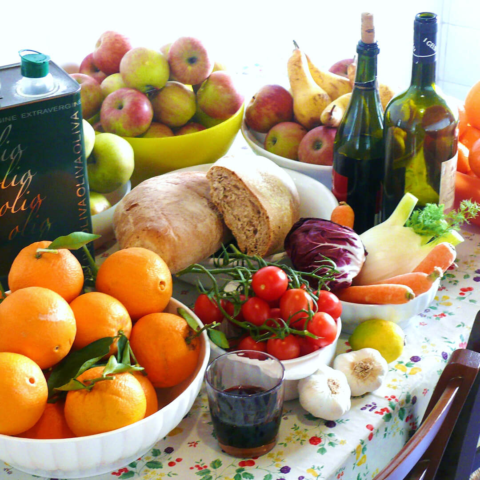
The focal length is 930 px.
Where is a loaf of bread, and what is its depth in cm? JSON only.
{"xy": [172, 219], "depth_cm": 112.7}
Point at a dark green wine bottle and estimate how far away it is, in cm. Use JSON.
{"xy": [362, 138], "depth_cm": 122.3}
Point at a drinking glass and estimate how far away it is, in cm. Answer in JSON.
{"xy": [245, 401], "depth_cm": 92.0}
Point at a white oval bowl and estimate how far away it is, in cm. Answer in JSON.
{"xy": [298, 363], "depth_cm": 98.0}
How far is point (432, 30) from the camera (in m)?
1.099
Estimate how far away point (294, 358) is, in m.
0.985
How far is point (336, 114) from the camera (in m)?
1.296
